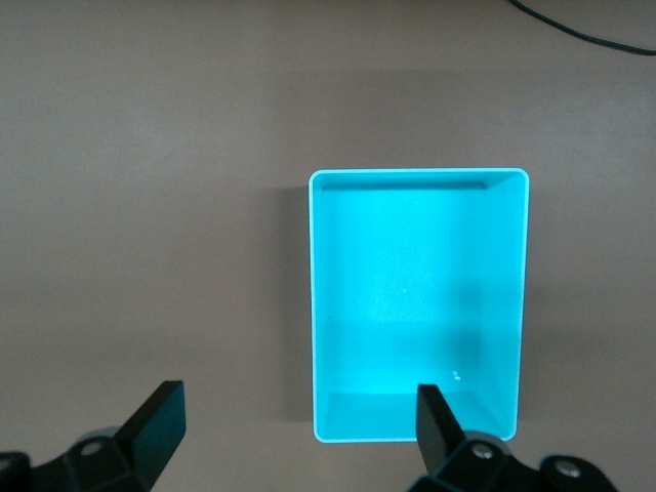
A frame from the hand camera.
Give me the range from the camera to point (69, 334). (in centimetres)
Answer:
56.0 centimeters
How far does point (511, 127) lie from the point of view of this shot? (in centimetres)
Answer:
52.0 centimeters
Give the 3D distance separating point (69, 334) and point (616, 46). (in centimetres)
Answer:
83.5 centimeters
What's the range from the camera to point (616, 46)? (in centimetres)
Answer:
50.5 centimeters
